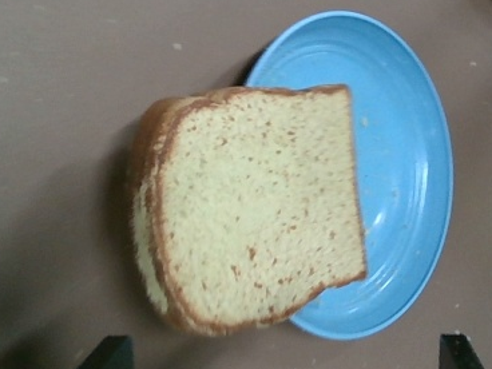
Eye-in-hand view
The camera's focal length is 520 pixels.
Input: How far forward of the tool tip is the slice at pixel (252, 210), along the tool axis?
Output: About 6.4 centimetres
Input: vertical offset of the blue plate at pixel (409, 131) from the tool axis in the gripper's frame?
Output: Up 5.6 centimetres
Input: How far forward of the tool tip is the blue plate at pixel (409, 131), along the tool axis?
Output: About 22.5 centimetres
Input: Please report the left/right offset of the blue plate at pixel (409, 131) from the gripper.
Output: Right 7.5 centimetres
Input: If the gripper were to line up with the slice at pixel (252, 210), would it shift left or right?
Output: Left
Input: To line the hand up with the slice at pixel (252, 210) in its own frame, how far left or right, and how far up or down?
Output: Left 2.0 centimetres; up 3.0 centimetres
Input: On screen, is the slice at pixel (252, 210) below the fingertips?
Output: No
